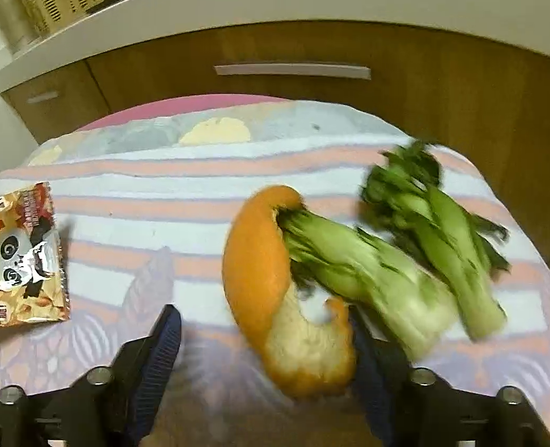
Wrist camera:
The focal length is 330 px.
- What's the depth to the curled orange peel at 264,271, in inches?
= 3.9
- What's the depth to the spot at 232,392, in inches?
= 4.5
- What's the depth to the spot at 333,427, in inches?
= 3.9
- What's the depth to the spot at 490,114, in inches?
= 8.1
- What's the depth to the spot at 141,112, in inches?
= 10.7
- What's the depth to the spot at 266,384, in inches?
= 4.5
